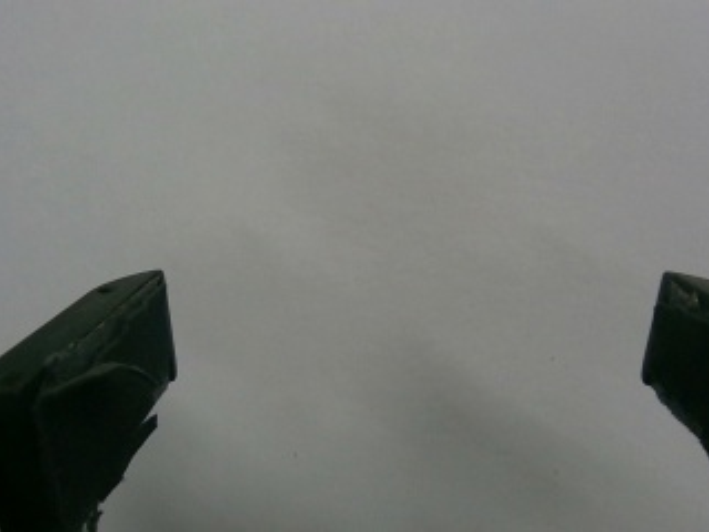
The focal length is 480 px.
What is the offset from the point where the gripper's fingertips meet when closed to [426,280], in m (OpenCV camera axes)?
(0.014, -0.002, 0.048)

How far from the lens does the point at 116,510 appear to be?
5.30 inches

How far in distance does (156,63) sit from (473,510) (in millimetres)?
203

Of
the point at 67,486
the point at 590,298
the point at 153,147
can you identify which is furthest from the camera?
the point at 153,147

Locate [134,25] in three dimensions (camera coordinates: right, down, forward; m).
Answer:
(-0.096, -0.105, 0.210)

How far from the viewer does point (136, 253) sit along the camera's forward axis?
0.166 meters

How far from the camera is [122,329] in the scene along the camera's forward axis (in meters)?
0.075

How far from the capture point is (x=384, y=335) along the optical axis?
0.503ft

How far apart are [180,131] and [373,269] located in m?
0.094

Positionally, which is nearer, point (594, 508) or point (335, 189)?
point (594, 508)

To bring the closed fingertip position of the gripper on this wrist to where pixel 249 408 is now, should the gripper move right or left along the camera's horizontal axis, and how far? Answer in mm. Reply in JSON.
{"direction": "left", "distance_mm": 42}

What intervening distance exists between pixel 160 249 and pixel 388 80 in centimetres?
11.0

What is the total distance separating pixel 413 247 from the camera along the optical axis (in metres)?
0.165

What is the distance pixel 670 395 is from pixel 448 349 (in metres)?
0.075

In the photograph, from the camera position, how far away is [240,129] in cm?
18.6

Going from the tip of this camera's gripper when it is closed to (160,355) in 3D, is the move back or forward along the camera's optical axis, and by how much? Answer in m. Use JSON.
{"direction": "back", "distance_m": 0.026}

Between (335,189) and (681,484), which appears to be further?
(335,189)

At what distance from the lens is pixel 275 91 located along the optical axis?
19.3 centimetres

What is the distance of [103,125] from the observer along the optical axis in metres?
0.188

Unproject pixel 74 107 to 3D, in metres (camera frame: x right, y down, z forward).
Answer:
(-0.112, -0.063, 0.192)

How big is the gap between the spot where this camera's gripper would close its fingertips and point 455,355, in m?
0.049

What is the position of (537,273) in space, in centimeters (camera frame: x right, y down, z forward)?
(6.1, 0.3, 16.1)

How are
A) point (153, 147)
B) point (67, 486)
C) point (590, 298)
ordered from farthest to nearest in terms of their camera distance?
point (153, 147) > point (590, 298) > point (67, 486)

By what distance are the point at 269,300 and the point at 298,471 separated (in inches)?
2.09

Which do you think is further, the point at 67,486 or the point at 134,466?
the point at 134,466

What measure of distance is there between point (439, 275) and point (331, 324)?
0.130ft

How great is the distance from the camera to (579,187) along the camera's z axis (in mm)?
174
